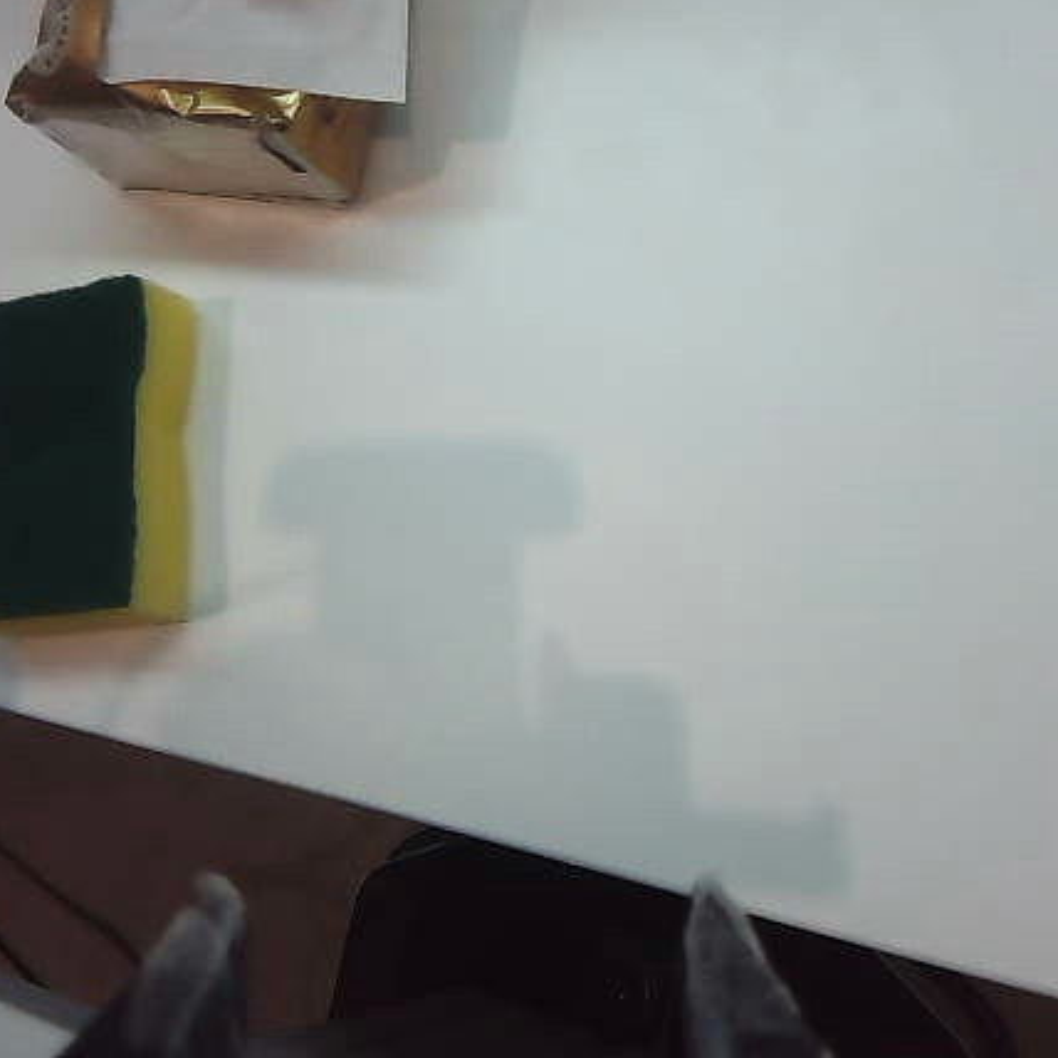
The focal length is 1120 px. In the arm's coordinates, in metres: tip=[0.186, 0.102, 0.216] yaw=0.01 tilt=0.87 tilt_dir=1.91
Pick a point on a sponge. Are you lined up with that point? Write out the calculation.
Sponge: pixel (72, 490)
Spot straight below the gripper: (829, 817)
Gap right in the image ~ -0.214 m
Gap up in the image ~ 0.086 m
Image right, in the arm's axes = (cos(yaw), sin(yaw)) = (cos(0.01), sin(0.01)) = (1.000, 0.010)
Image up, in the arm's axes = (-sin(yaw), cos(yaw)) = (-0.010, 1.000)
Move = gap right * image right + gap up * image up = -0.214 * (1.000, 0.010) + 0.086 * (-0.010, 1.000) = (-0.215, 0.084) m
New position = tip + move = (0.186, 0.102) + (-0.215, 0.084) = (-0.029, 0.186) m
Distance to move = sqrt((-0.215)**2 + 0.084**2) = 0.231 m
Lined up (within 0.02 m)? 0.231 >= 0.02, so no
